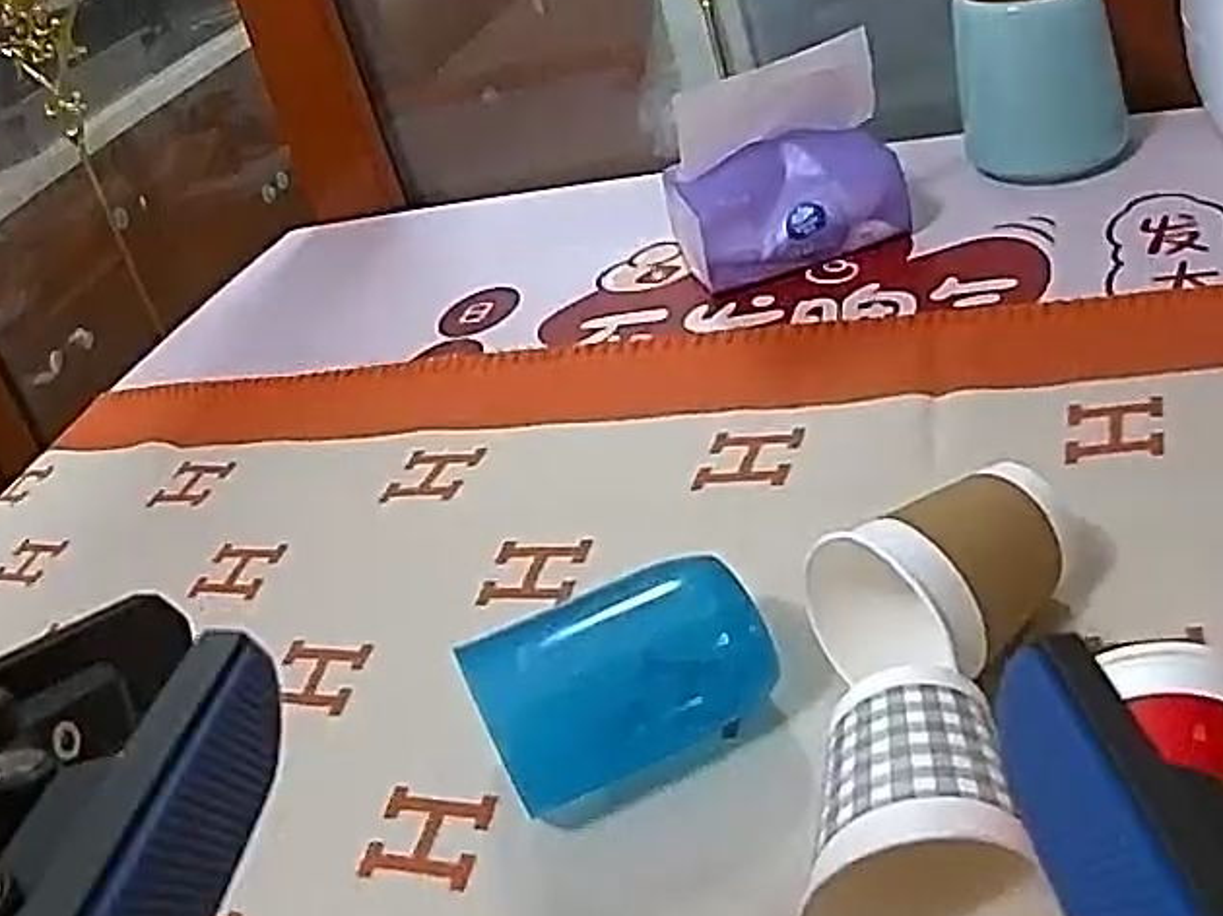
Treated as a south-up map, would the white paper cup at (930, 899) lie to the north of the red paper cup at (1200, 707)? Yes
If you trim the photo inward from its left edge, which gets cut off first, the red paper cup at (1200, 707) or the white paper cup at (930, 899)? The white paper cup
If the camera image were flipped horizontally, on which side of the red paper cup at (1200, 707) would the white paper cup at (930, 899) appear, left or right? Right
